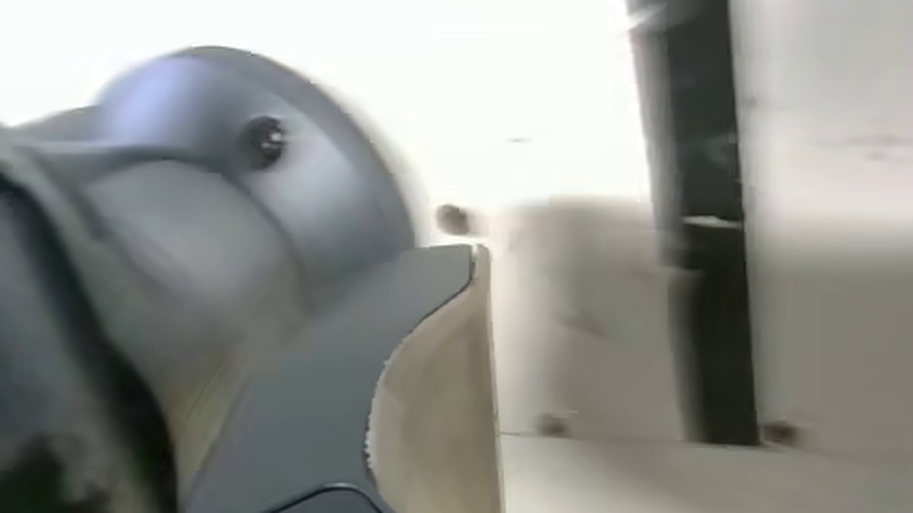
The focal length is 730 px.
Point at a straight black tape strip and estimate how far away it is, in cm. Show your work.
Position in the image: (694, 119)
Edge pixels: (650, 163), (739, 156)
Span in the image = √((739 − 650)² + (163 − 156)²) = 89 px
Actual span ≈ 1.9 cm
Distance = focal length × actual span ÷ span in the image = 730 × 1.9 ÷ 89 = 15.6 cm
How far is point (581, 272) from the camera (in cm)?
18.7
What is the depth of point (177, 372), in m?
0.149
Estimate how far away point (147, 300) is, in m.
0.146
